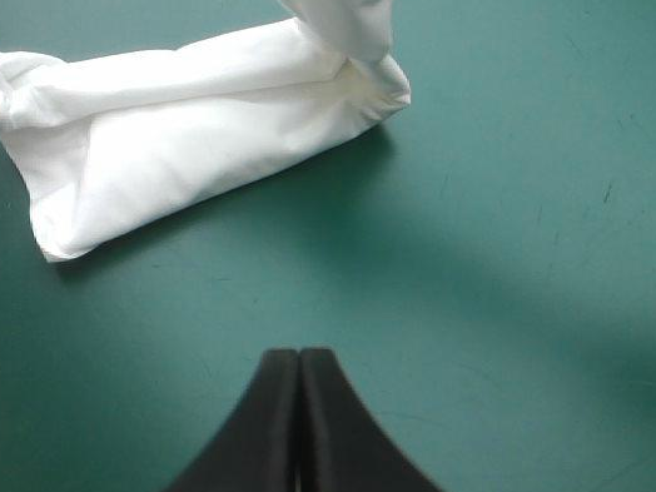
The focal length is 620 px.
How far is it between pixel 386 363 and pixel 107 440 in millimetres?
168

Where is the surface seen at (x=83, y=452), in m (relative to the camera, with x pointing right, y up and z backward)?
(-0.138, -0.117, -0.349)

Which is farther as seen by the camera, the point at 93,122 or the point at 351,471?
the point at 93,122

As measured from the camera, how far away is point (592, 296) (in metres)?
0.410

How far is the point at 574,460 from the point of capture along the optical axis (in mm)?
364

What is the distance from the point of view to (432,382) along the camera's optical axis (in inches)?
14.90

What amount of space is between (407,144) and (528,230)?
0.342 ft

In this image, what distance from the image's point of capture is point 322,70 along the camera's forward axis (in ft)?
1.433

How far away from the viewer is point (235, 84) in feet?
1.406

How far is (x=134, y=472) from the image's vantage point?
0.346 m

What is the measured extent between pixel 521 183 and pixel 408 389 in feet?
0.568

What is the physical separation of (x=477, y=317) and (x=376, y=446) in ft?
1.077

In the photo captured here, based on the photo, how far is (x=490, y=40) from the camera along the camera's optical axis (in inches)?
19.90

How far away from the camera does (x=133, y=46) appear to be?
0.484m

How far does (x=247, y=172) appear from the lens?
427mm

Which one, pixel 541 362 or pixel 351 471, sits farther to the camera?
pixel 541 362

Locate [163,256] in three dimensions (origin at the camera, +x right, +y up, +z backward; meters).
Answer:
(-0.109, -0.007, -0.406)

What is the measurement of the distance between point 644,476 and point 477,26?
1.138ft

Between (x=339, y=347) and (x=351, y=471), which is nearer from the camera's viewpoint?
(x=351, y=471)

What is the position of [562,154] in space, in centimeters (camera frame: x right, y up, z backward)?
(17.0, 6.7, -45.9)

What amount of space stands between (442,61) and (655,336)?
0.248 metres
